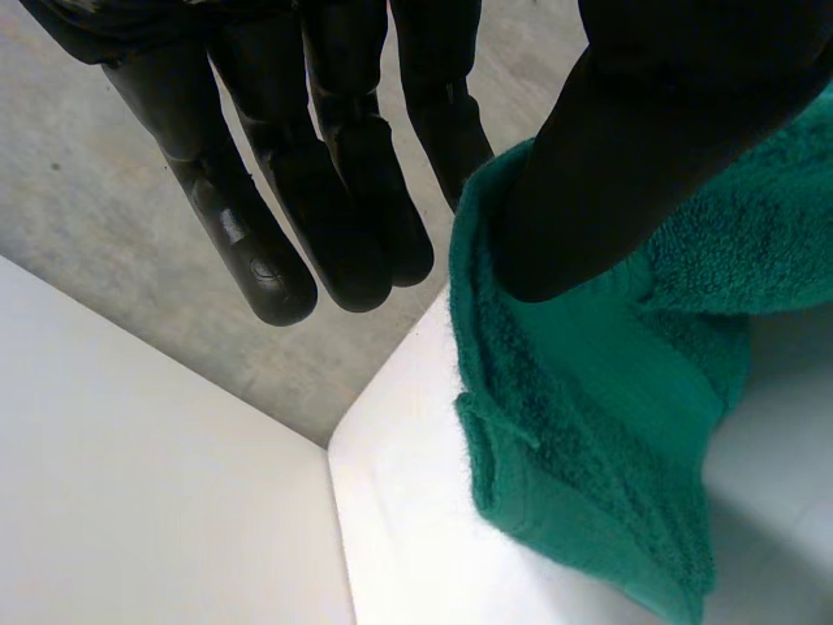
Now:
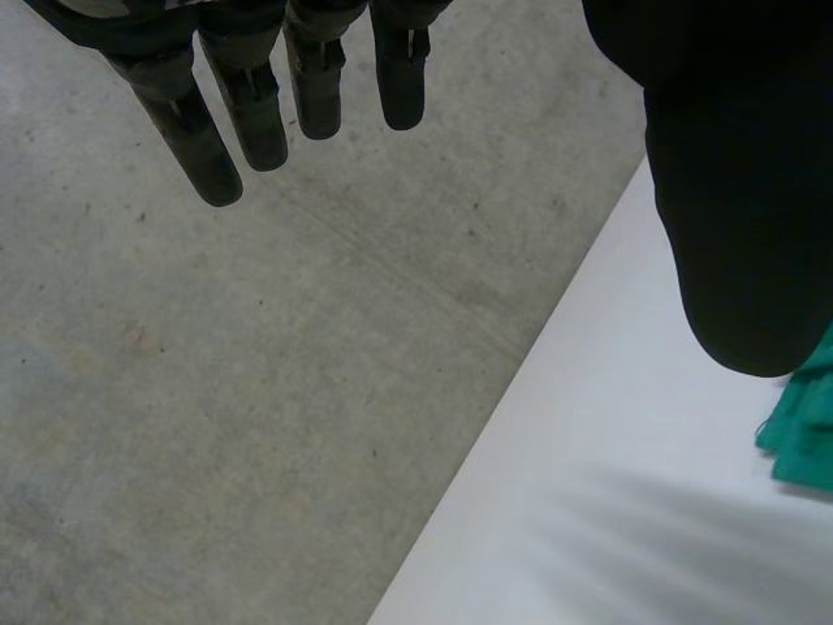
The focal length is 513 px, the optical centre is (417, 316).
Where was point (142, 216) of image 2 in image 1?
out of view
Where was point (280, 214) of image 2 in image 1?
out of view
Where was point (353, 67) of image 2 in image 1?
out of view
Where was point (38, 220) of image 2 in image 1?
out of view
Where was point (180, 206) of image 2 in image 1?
out of view
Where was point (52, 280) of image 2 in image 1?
out of view
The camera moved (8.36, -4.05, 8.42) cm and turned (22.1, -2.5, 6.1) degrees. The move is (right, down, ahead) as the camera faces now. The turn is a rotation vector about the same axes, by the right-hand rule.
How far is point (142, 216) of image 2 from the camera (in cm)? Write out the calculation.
Match in image 1: out of view, so can't triangulate
Depth by eye ≈ 59.8 cm
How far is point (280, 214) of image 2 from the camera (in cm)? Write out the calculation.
Match in image 1: out of view, so can't triangulate
Depth by eye ≈ 63.2 cm
